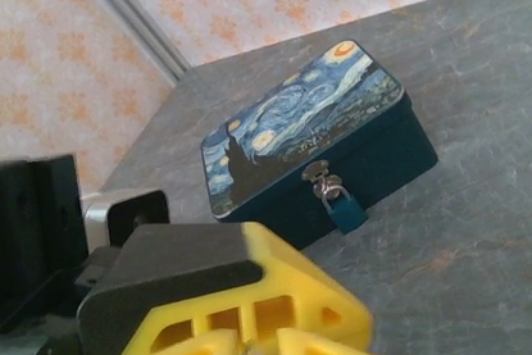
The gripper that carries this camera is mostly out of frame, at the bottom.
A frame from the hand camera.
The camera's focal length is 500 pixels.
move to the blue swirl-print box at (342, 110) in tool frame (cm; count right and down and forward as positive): (6.5, 5.9, 29.5)
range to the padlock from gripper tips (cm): 30.5
